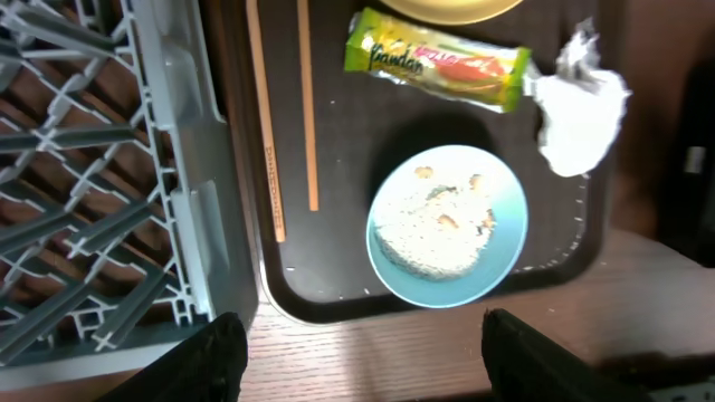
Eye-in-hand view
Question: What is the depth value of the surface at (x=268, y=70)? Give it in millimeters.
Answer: 252 mm

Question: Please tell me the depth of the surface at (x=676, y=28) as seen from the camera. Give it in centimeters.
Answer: 29.9 cm

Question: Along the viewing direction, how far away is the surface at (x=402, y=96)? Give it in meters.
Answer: 0.273 m

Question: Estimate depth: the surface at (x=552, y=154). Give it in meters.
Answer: 0.293 m

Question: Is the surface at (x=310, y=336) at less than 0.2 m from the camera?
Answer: No

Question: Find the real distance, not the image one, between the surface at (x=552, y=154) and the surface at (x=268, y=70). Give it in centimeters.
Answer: 23.0 cm

